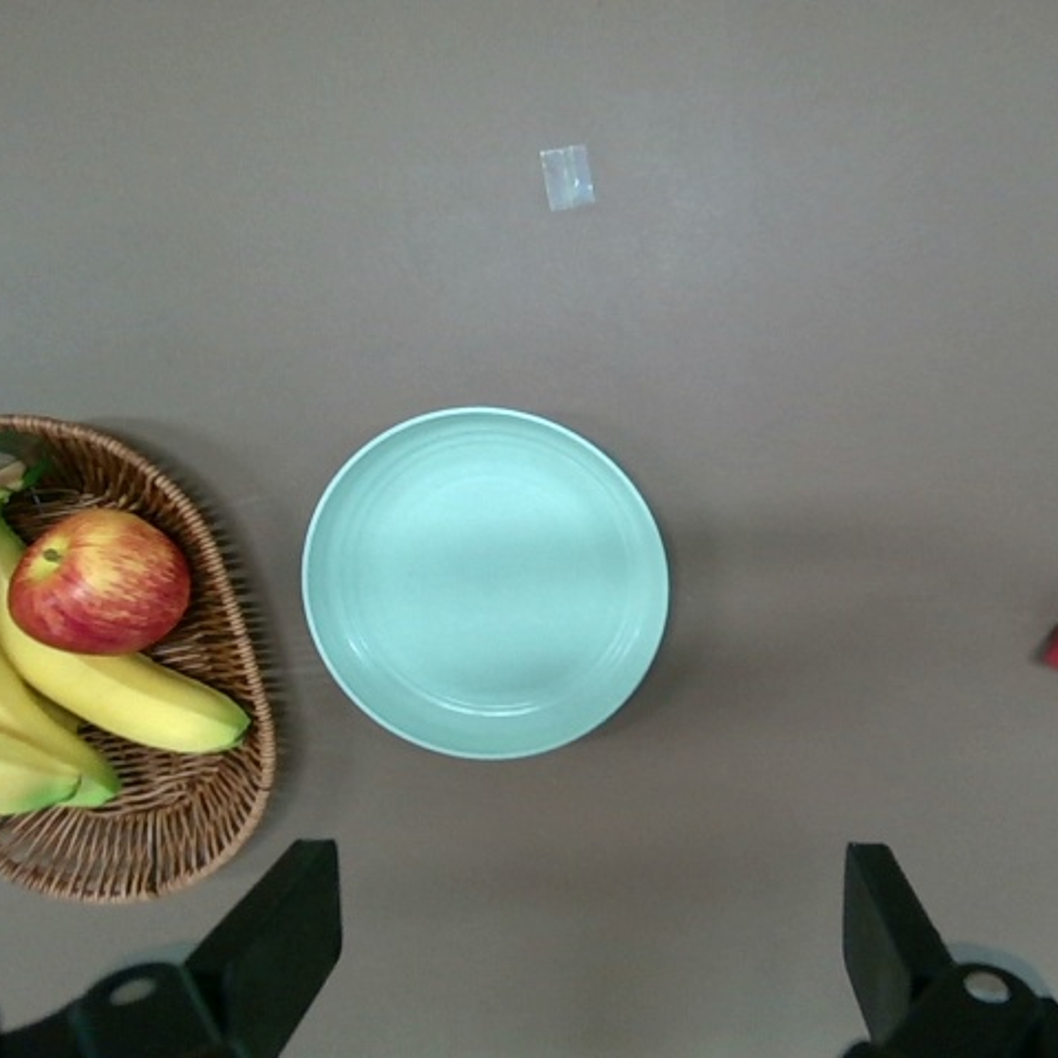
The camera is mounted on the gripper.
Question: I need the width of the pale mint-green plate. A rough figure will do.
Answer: 20cm.

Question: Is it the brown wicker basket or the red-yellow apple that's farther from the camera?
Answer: The brown wicker basket.

